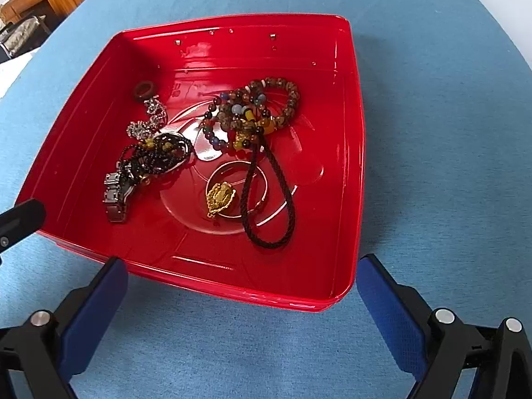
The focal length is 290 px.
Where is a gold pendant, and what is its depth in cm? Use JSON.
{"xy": [220, 199], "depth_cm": 20.3}
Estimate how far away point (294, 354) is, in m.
0.15
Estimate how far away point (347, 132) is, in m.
0.21
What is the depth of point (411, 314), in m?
0.07
